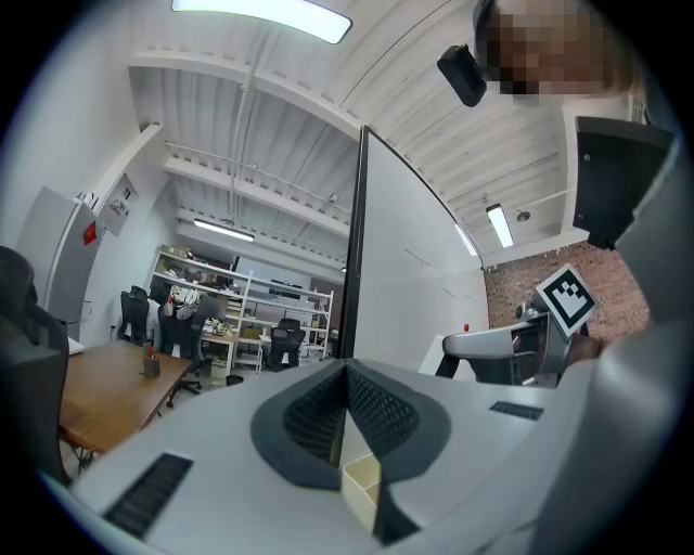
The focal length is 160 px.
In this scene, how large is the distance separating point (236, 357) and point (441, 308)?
4386 mm

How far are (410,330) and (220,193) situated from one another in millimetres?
3805

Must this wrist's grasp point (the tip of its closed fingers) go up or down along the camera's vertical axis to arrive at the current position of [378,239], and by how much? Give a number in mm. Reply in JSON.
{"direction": "up", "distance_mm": 128}

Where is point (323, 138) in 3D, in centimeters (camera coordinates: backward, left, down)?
(-157.9, 29.4, -162.5)

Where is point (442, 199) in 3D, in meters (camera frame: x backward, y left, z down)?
(-2.226, -1.478, -1.195)

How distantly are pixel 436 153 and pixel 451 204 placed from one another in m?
1.07

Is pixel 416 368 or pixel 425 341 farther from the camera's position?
pixel 425 341

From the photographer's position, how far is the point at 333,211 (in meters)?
2.98

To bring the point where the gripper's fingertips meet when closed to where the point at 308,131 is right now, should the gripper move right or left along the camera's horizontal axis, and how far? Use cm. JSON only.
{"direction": "left", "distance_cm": 47.1}

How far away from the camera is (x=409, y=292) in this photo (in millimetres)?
353

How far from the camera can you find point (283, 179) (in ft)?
7.35

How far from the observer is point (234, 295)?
318.1 cm

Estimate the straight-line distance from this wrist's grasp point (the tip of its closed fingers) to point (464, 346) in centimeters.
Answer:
13.5

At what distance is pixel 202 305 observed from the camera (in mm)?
1722

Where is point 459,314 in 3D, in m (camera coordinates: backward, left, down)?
(-0.549, -0.423, 0.150)

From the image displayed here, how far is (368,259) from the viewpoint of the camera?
29.1 cm

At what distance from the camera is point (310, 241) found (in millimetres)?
4251

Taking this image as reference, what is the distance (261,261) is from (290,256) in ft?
2.76

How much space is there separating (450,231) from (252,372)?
13.255 ft

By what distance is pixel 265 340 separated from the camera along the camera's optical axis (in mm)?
2932

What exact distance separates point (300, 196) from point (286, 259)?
97.86 inches

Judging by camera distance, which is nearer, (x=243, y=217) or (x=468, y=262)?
(x=468, y=262)

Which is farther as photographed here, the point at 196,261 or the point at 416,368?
the point at 196,261

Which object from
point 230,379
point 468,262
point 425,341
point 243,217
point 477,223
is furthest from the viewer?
point 243,217

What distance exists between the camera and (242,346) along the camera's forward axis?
4041mm

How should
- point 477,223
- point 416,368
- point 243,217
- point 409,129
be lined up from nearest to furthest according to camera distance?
point 416,368, point 409,129, point 477,223, point 243,217

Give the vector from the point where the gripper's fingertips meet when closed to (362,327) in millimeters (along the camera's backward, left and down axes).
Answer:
(-142, -14, 29)
